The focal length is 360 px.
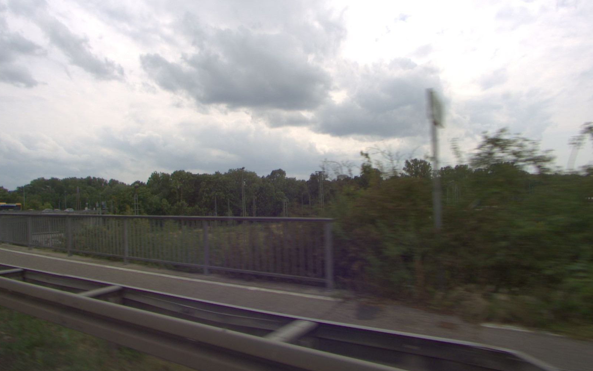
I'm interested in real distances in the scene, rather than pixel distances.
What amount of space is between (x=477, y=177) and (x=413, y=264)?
1471 mm

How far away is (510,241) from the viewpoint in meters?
4.46

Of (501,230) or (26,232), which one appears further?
(26,232)

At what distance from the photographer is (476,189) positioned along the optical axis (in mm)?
5331

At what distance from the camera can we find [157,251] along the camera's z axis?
22.9 ft

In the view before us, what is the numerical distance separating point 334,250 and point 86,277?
4.68 meters

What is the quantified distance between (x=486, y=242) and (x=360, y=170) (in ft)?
20.5

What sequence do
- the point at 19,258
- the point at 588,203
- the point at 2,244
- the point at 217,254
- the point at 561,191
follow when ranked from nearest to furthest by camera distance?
the point at 588,203
the point at 561,191
the point at 217,254
the point at 19,258
the point at 2,244

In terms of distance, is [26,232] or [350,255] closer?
[350,255]

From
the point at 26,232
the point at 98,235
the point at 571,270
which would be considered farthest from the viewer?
the point at 26,232

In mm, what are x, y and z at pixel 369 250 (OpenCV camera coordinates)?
(1021, 875, 5060)

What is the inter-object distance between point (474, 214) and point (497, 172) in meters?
0.86

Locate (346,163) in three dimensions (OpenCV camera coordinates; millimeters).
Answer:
(1362, -562, 9952)

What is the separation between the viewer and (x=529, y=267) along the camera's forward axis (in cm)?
419

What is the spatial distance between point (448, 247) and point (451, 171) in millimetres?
1331

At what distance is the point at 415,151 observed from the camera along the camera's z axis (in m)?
11.1

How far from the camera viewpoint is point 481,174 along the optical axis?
17.5 ft

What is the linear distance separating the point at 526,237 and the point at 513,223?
42 cm

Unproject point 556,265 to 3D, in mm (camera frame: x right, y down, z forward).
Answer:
(2942, 880, 4213)

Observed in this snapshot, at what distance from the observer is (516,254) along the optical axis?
4494 mm

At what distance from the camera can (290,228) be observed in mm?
6234

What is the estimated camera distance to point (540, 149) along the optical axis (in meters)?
5.45

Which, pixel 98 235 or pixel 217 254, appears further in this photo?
pixel 98 235
